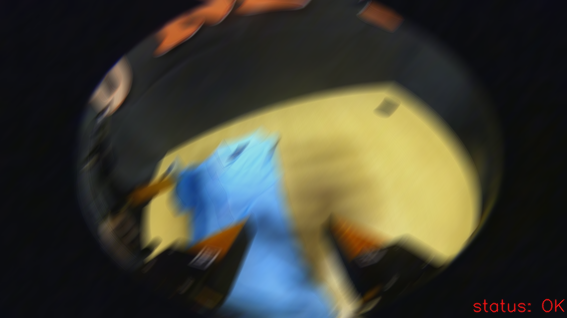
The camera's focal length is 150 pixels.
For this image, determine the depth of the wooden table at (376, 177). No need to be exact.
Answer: 22 centimeters.
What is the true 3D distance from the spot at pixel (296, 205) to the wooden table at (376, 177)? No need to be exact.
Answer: 16 centimeters.
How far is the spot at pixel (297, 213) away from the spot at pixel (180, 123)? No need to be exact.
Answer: 51 centimeters.
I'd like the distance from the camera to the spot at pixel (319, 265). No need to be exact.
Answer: 16 centimeters.
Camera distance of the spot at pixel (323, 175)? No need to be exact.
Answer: 26 centimeters.
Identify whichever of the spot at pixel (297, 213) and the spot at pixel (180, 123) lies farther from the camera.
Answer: The spot at pixel (180, 123).
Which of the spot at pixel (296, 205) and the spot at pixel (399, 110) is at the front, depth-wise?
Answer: The spot at pixel (296, 205).
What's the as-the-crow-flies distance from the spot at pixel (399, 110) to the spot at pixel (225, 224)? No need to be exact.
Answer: 57 centimeters.
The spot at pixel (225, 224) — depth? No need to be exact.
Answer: 25 centimeters.
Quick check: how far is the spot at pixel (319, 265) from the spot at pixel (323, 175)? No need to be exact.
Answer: 18 centimeters.
